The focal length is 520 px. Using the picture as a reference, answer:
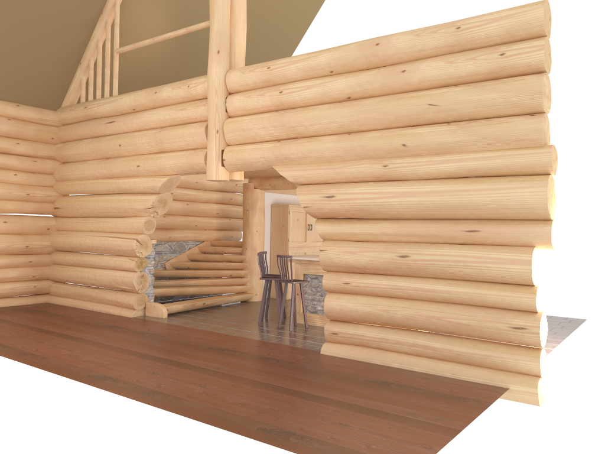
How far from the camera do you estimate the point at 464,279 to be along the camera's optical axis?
653cm

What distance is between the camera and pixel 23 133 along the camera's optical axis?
11.4 m

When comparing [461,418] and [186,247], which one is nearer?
[461,418]

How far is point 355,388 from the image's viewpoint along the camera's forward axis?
19.4ft

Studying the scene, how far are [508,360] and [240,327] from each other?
485cm

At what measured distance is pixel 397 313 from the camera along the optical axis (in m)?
6.90

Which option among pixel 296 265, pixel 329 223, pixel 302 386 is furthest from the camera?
pixel 296 265

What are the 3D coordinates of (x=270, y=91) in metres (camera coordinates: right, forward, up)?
(-0.52, 8.38, 2.16)

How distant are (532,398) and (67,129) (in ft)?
35.1

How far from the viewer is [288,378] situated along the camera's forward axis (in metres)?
6.25

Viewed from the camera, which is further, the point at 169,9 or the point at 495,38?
the point at 169,9

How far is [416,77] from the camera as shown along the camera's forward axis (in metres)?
6.93

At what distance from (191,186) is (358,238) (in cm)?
667

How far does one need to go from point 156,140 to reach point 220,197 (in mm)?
4009

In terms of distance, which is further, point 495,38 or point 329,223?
point 329,223

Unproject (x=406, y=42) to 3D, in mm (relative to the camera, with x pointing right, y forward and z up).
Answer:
(1382, 6981, 2452)

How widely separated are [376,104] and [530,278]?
9.88ft

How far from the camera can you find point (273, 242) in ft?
44.5

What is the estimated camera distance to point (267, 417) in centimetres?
494

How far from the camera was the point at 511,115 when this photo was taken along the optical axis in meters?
6.32

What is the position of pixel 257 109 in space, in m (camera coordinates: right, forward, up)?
(-0.74, 8.61, 1.94)

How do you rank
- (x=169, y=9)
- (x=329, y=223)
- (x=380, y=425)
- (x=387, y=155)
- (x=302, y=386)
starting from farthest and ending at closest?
(x=169, y=9), (x=329, y=223), (x=387, y=155), (x=302, y=386), (x=380, y=425)

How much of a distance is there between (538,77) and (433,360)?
3625mm
